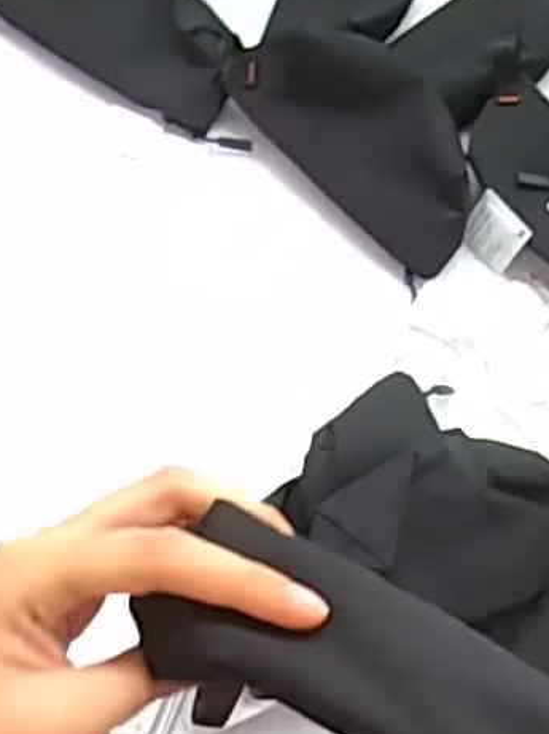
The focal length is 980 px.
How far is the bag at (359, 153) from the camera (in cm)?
66.2
